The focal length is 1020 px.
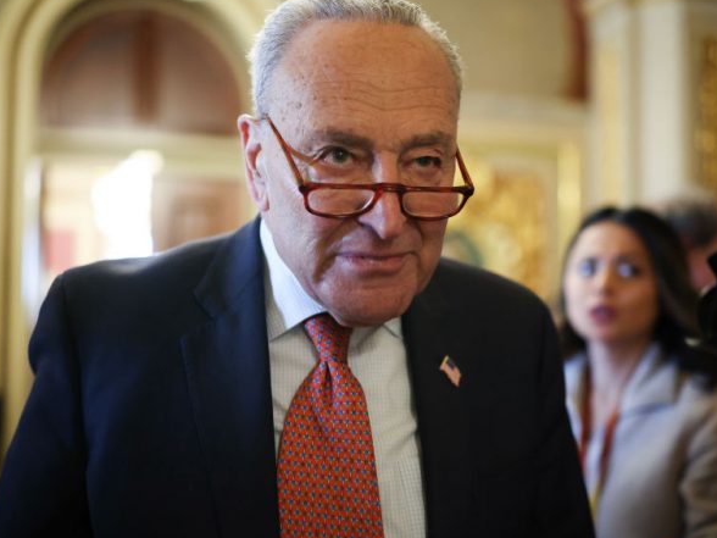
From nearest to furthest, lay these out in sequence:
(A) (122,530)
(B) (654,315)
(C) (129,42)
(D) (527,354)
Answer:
(A) (122,530) → (D) (527,354) → (B) (654,315) → (C) (129,42)

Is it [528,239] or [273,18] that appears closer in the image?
[273,18]

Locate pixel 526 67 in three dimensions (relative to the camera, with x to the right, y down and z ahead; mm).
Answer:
(1039, -1247, 6311)

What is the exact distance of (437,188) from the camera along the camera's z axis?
4.26 feet

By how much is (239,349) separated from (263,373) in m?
0.05

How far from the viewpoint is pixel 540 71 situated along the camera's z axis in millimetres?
6360

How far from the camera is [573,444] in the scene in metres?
1.57

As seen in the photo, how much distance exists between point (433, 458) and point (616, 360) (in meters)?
1.20

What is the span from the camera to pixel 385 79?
1.28 metres

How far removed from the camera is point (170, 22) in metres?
6.05

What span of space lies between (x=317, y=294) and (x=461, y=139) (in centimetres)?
496

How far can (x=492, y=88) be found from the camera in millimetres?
6228

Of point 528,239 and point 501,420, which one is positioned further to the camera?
point 528,239

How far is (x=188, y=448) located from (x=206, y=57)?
16.6 feet

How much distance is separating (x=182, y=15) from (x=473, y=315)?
488 cm

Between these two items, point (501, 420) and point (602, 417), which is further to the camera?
point (602, 417)

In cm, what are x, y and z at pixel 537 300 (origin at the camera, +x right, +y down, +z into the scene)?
(29, 5, 167)

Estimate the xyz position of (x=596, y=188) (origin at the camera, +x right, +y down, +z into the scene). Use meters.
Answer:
(1.50, -0.51, 6.45)

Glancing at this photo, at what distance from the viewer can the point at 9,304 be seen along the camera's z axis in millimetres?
5355

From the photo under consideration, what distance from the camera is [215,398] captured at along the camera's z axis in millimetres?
1381

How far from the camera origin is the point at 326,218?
129cm

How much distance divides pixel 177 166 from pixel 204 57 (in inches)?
26.8

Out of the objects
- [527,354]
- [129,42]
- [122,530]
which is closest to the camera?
[122,530]
